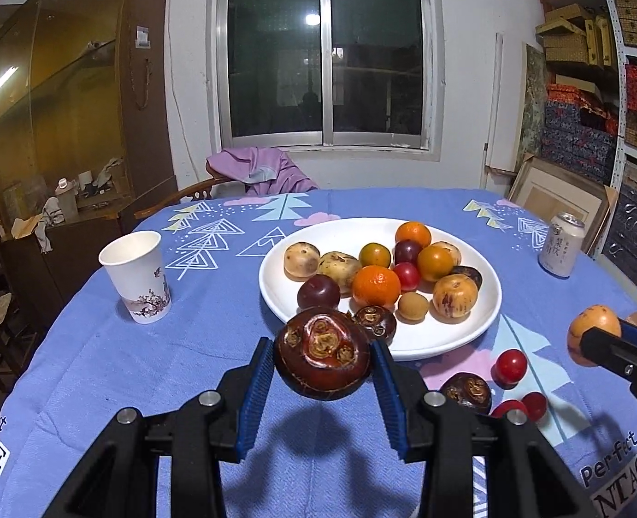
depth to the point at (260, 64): 121.6 centimeters
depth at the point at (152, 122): 102.8 centimeters
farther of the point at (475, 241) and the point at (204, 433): the point at (475, 241)
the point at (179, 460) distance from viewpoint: 4.8 centimeters
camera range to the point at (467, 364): 21.3 centimeters
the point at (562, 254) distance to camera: 30.5 centimeters
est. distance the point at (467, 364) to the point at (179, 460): 23.7 centimeters
